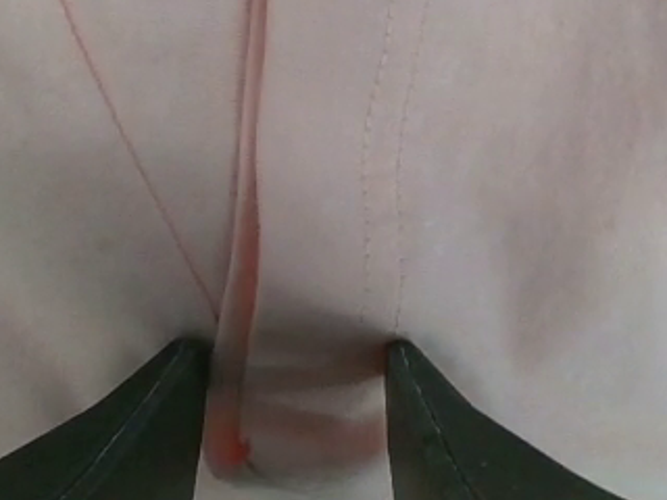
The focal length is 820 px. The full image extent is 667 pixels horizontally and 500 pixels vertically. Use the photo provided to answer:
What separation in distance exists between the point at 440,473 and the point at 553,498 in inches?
0.49

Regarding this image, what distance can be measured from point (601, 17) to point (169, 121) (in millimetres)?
70

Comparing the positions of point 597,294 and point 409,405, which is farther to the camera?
point 597,294

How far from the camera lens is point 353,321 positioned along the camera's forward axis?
0.474ft

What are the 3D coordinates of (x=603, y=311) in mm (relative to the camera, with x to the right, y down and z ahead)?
(48, 11, 145)

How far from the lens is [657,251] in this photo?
14.0cm

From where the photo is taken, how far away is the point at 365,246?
139mm

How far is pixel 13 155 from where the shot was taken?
12.7 centimetres

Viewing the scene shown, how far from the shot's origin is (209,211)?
13.6cm

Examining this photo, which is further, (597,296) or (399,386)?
(597,296)

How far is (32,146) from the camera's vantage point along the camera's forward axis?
0.417ft

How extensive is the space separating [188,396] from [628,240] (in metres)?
0.078

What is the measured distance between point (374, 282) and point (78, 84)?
2.29 inches

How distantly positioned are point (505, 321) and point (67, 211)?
78mm

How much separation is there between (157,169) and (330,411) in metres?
0.055

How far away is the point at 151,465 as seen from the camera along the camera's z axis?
0.334 feet

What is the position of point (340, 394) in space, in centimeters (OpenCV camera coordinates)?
(0.1, 2.7, 15.1)

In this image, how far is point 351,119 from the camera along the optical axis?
0.132m

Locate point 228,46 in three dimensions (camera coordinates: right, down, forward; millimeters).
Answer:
(-16, -31, 127)

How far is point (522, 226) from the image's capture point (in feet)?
0.457

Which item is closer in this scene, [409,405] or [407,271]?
[409,405]
